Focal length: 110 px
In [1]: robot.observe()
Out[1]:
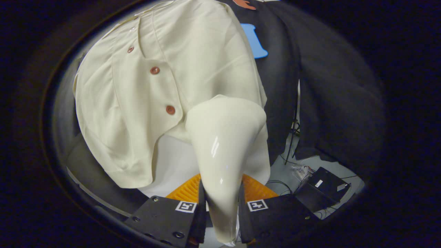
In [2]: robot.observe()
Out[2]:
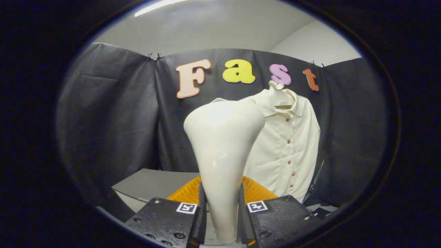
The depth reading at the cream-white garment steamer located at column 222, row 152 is 10 centimetres.
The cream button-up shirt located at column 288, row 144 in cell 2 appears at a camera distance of 38 centimetres.
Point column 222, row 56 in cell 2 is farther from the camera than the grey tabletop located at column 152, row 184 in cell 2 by 32 centimetres.
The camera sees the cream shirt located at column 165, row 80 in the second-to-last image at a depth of 14 centimetres.
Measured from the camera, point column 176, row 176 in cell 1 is 19 centimetres away.
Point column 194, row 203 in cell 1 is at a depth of 7 centimetres.
